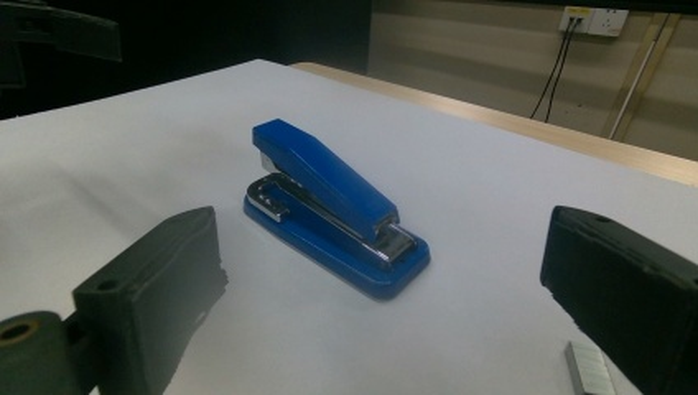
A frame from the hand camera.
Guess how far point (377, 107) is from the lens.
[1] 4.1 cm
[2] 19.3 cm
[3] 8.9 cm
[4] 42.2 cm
[4] 42.2 cm
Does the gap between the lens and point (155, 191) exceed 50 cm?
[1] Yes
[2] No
[2] No
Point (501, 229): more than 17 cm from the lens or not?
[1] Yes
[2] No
[1] Yes
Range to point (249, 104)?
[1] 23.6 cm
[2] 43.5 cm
[2] 43.5 cm
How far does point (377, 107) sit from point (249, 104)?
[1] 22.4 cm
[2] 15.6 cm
[2] 15.6 cm
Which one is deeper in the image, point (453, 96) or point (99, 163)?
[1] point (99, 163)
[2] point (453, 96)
[2] point (453, 96)
